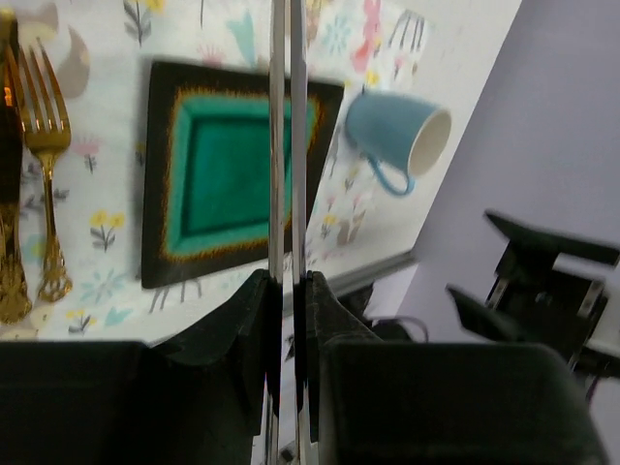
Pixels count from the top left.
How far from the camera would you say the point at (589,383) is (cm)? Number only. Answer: 41.4
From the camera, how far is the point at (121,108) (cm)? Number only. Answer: 28.2
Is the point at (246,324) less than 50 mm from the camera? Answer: nope
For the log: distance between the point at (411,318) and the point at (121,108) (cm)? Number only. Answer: 84.0
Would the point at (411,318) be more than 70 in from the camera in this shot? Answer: nope
